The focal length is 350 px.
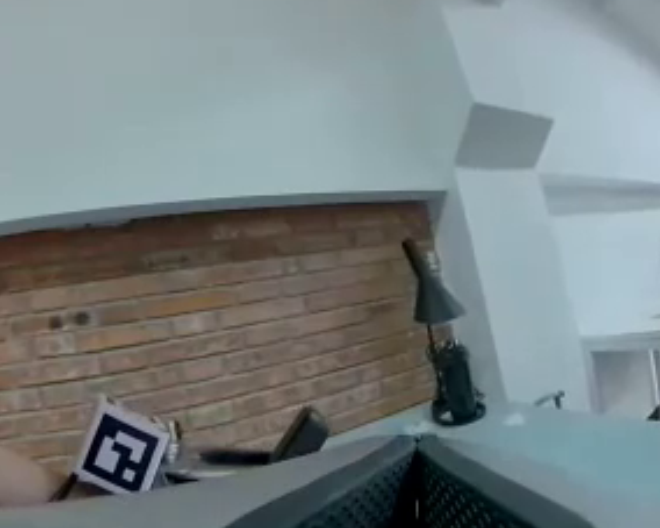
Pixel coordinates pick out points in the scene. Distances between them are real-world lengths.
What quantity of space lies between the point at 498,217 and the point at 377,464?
1097 mm

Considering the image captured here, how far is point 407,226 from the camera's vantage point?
1.151 meters

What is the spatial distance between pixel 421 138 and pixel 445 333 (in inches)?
25.88

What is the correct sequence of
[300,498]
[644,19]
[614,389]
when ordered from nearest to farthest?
[300,498], [614,389], [644,19]

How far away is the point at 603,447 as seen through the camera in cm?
45.6

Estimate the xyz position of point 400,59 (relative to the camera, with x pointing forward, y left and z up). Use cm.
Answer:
(112.4, -22.1, 72.6)

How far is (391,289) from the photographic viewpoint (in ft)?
3.575

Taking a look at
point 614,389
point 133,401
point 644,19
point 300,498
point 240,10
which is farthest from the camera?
point 644,19

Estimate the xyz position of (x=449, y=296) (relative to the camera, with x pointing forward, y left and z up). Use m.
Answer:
(0.887, -0.313, -0.088)

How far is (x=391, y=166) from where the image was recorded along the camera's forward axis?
1.023 meters

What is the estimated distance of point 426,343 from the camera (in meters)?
1.089

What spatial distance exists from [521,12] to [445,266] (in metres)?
1.587

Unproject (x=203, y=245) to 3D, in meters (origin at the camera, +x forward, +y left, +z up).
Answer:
(0.958, 0.340, 0.049)

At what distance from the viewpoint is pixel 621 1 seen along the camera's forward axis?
5.842 feet

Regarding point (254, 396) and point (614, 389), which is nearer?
point (254, 396)

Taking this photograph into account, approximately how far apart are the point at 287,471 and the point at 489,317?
0.988 metres

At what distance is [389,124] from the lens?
3.455 ft

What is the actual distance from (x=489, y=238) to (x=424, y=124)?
0.441 m

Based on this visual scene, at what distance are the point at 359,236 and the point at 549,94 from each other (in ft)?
4.105

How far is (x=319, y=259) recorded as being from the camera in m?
1.044

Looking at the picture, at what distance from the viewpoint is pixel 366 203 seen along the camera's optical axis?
3.679ft

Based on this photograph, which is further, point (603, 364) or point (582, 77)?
point (582, 77)

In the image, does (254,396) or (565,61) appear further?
(565,61)
